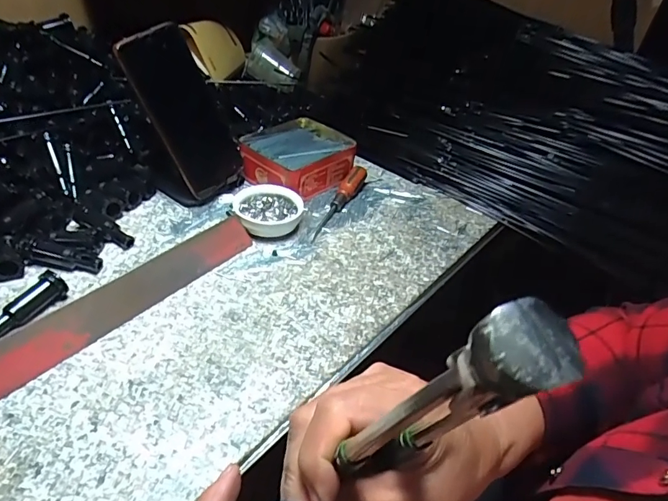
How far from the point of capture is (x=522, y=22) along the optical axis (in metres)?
0.715

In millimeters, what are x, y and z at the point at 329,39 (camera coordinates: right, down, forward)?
(-9, -374, 814)

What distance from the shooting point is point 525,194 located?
22.93 inches

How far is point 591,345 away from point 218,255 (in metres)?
0.326

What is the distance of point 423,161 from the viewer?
617 millimetres

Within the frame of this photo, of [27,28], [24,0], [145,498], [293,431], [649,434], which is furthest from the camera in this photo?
[24,0]

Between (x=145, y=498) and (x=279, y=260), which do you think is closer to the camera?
(x=145, y=498)

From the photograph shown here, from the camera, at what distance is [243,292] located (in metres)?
0.417

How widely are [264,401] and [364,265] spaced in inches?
7.27

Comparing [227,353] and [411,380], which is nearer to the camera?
[411,380]

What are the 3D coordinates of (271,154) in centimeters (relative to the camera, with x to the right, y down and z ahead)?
(-7.5, -11.6, 55.0)

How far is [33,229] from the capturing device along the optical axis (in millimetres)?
439

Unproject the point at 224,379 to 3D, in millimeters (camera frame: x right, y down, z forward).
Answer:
(-83, 98, 341)

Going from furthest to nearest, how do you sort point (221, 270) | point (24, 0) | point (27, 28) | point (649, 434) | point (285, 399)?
point (24, 0)
point (27, 28)
point (221, 270)
point (285, 399)
point (649, 434)

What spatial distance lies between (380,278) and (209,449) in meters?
0.226

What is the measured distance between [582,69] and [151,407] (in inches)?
26.86

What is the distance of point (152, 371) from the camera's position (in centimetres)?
34.0

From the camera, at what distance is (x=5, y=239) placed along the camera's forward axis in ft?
1.362

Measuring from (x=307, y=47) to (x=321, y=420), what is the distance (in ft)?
2.435

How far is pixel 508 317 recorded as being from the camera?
0.324ft

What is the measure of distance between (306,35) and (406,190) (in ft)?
1.238

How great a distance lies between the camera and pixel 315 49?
80.1 cm

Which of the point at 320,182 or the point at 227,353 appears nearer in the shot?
the point at 227,353
